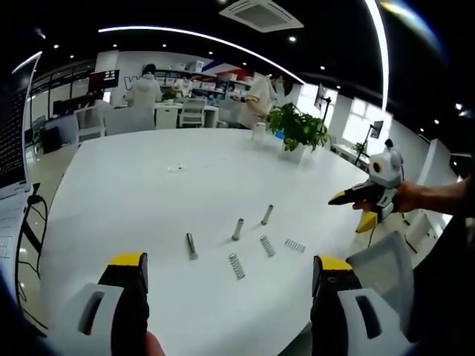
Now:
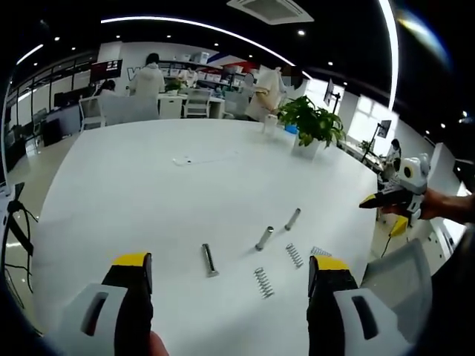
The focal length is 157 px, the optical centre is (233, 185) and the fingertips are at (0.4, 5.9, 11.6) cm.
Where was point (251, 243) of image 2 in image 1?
[228, 234]
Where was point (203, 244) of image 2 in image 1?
[187, 233]
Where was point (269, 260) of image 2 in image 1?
[243, 249]
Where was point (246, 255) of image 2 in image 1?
[223, 244]
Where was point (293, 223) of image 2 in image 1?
[268, 218]
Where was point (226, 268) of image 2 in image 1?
[205, 253]
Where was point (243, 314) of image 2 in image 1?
[217, 291]
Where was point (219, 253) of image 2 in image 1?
[199, 240]
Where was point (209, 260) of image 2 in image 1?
[191, 246]
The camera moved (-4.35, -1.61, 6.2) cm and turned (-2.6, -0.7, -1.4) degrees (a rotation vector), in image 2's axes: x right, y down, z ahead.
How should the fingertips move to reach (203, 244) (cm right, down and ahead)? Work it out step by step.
Same point in image 1: (187, 233)
Lens distortion: small
With the camera's turn undone = (187, 233) rotated by (2.6, 0.7, 1.4) degrees = (189, 224)
Shift in y = 224 - 244 = -20 px
Pixels from centre = 224 - 185 = 39 px
Depth = (focal length × move down - pixels from centre × move ahead) / shift = (157 × (-1.61) - 39 × 6.2) / (-20) = (-252.77 - 241.8) / (-20) = -494.57 / (-20) = 24.7 cm
Right of the camera ≈ -5.0 cm
Down from the camera ≈ 9.9 cm
Offset = (right, down, depth) - fingertips = (-5.0, 9.9, 24.7) - (0.4, 5.9, 11.6) = (-5.4, 4.0, 13.1) cm
If I closed now, would that point be between the fingertips? no
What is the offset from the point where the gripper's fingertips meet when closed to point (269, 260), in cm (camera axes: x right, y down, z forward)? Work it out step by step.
Same point in image 1: (243, 249)
Lens distortion: too large to triangulate
Depth ≈ 25.7 cm
Right of the camera ≈ 6.4 cm
Down from the camera ≈ 13.7 cm
Offset = (right, down, depth) - fingertips = (6.4, 13.7, 25.7) - (0.4, 5.9, 11.6) = (6.0, 7.8, 14.1) cm
If I closed now, would that point be between the fingertips? no
